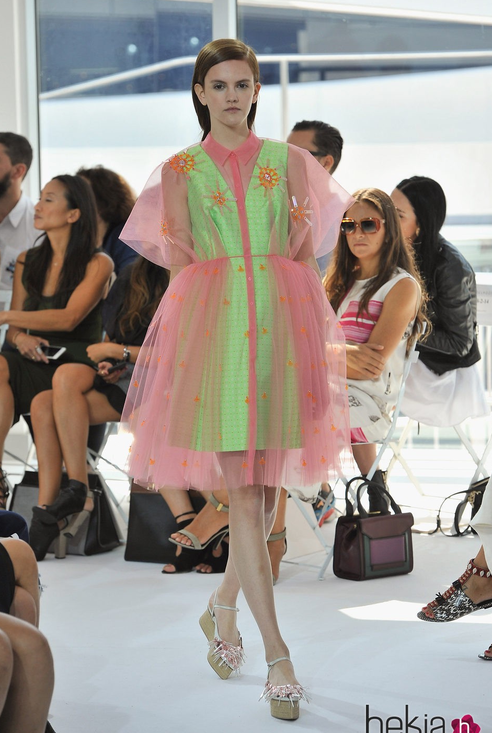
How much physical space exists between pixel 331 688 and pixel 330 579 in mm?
2077

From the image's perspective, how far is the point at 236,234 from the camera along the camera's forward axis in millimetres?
4739

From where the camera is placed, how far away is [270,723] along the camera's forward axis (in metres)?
4.31

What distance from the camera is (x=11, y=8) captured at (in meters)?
11.4

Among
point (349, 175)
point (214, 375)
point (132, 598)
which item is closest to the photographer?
point (214, 375)

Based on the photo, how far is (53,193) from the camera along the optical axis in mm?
8360

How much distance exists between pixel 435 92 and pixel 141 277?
3481 millimetres

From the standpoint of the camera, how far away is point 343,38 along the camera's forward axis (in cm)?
1092

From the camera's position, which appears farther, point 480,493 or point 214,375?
point 480,493

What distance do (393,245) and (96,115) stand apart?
4.75 meters

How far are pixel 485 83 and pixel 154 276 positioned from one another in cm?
337

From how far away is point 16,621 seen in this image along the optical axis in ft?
10.2

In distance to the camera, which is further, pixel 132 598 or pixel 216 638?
pixel 132 598

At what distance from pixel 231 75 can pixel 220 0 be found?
21.0 feet

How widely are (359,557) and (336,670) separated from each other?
1.67m

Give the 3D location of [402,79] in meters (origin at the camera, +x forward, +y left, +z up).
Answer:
(10.69, -0.90, 1.65)

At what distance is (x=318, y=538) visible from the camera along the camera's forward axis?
769cm

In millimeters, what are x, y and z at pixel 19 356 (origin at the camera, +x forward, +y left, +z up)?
(8101, 985, 45)

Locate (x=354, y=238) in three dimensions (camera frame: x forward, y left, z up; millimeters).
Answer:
(7403, -429, 508)

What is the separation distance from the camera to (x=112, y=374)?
761 cm

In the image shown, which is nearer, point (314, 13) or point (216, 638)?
point (216, 638)

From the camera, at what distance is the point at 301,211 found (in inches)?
191

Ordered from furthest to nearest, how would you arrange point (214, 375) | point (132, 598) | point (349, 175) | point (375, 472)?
point (349, 175) > point (375, 472) > point (132, 598) > point (214, 375)
